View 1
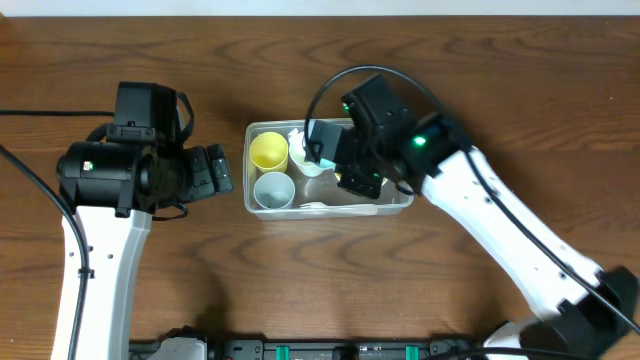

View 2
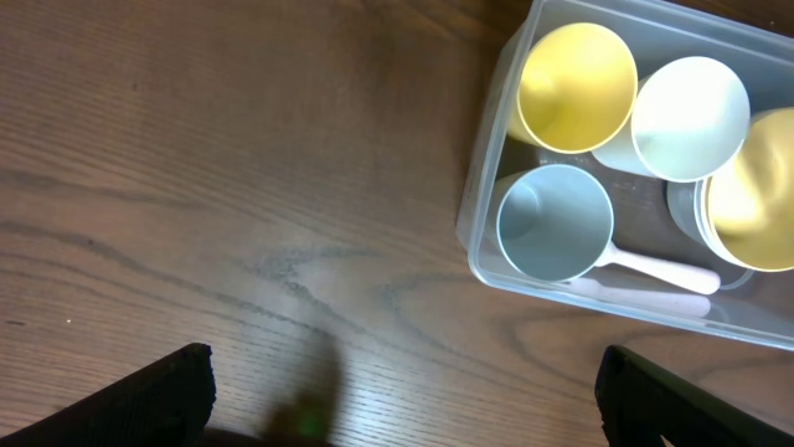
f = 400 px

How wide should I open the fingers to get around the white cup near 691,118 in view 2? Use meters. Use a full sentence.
The physical width of the white cup near 691,118 in view 2 comes out to 0.072m.
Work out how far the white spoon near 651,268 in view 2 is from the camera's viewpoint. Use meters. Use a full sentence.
The white spoon near 651,268 in view 2 has a depth from the camera of 0.351m.
